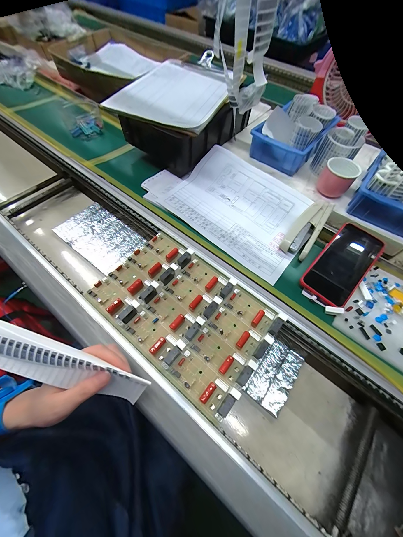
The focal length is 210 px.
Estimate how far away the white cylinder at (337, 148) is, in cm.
44.2
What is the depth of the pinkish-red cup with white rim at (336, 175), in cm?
41.8
